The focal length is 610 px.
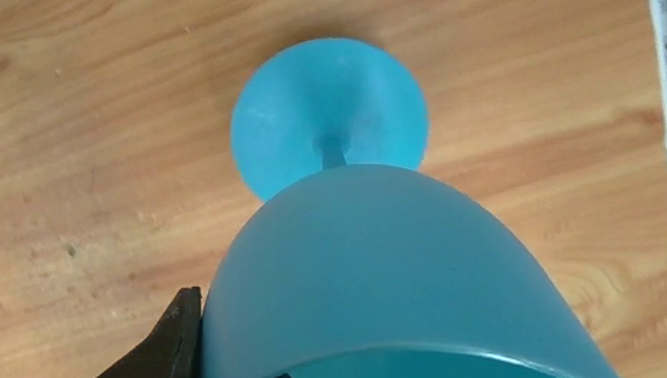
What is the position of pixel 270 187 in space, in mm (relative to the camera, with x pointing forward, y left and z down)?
(232, 25, 0)

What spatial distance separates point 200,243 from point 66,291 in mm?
68

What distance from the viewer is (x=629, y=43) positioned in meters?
0.278

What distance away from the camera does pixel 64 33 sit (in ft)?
0.783

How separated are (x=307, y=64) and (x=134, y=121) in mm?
82

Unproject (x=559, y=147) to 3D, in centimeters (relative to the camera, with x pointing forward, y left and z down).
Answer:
(28.7, -9.6, -1.7)

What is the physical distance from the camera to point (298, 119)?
0.226m

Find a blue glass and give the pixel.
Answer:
(378,271)

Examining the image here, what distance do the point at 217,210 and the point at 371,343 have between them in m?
0.197

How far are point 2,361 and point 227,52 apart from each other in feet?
0.609

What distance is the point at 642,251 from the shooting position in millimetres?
309

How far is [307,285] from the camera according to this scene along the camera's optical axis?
97mm

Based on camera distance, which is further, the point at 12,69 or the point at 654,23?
the point at 654,23

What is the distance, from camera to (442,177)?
0.928 feet

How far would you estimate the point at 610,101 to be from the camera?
284 mm

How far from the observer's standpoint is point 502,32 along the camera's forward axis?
26.8cm

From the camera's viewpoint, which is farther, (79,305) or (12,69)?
(79,305)

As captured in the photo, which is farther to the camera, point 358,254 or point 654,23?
point 654,23
